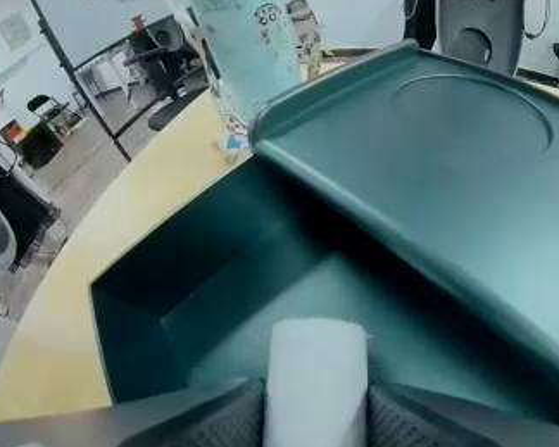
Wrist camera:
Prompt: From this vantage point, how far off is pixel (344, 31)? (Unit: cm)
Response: 217.8cm

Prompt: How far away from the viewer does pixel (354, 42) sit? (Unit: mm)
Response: 2211mm

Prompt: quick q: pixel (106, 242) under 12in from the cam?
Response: Yes

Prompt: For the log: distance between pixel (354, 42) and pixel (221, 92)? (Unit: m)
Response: 2.693m

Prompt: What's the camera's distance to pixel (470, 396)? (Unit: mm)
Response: 82mm

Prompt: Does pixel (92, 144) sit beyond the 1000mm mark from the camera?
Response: Yes

